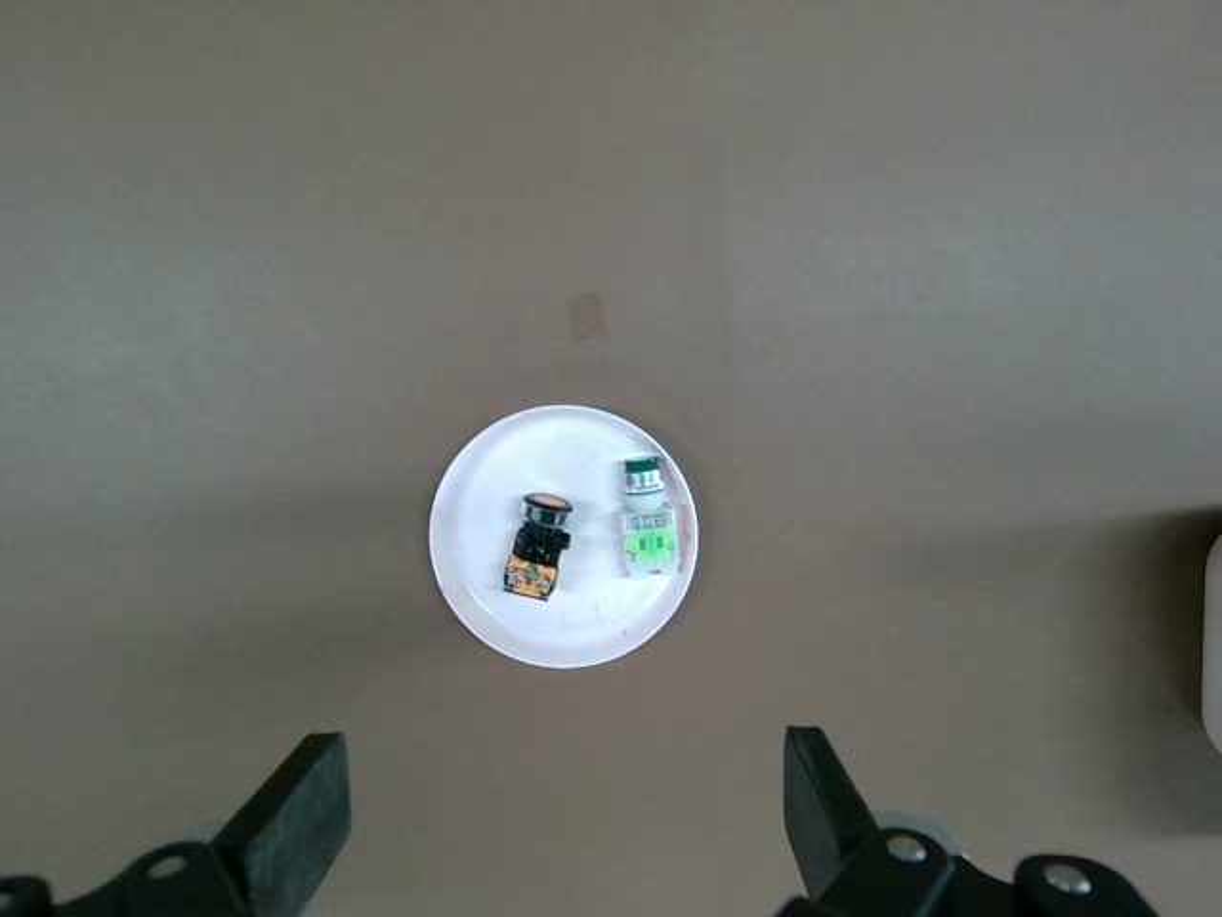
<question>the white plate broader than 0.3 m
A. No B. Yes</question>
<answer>A.</answer>
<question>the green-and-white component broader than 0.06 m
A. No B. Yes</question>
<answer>A.</answer>
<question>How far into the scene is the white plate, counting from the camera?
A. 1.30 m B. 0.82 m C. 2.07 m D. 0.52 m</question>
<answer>D.</answer>
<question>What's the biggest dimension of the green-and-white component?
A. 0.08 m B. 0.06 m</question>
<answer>A.</answer>
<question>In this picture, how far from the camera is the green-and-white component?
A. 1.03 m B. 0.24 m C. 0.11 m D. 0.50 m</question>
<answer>D.</answer>
